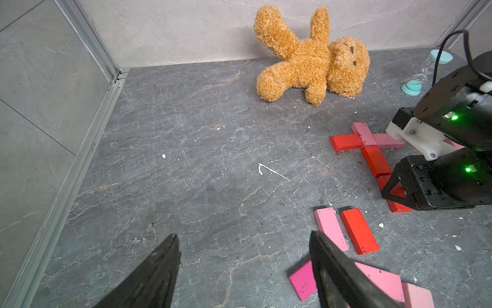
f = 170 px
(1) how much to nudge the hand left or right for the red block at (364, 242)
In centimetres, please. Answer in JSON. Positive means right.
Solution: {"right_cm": 18.2}
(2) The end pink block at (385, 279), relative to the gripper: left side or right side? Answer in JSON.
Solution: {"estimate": "right"}
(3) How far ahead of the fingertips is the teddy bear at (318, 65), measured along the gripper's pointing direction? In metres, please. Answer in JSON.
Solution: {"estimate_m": 0.404}
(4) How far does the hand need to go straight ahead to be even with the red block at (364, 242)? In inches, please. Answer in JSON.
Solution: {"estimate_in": 4.3}
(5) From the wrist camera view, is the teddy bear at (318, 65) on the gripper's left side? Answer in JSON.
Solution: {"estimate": false}
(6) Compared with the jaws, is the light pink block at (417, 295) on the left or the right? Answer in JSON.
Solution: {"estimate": "right"}
